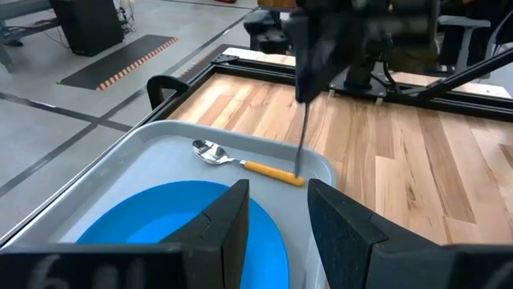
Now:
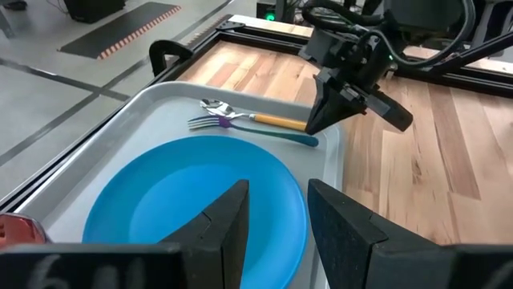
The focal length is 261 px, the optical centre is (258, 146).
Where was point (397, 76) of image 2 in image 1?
[387, 102]
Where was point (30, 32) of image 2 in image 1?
[31, 66]
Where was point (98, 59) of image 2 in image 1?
[98, 90]
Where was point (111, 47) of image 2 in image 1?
[110, 79]
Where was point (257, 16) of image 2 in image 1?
[251, 47]
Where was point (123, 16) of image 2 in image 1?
[122, 49]
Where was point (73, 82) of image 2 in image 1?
[72, 113]
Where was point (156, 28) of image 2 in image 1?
[154, 59]
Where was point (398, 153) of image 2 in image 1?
[392, 179]
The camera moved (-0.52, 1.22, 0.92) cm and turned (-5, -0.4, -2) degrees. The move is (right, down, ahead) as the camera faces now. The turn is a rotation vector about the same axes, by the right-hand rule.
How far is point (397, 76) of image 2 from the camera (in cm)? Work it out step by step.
Match in image 1: (387, 102)
Lens distortion: small
Corrected for the turn = (387, 102) rotated by (5, 0.4, 2) degrees = (394, 83)
Shift in y = 83 − 76 = 7 px, too small to triangulate
Estimated depth ≈ 58.0 cm
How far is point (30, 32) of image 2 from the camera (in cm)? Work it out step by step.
Match in image 1: (31, 66)
Lens distortion: small
Corrected for the turn = (31, 66) rotated by (5, 0.4, 2) degrees = (30, 33)
Shift in y = 33 − 32 = 1 px, too small to triangulate
Estimated depth ≈ 267.1 cm
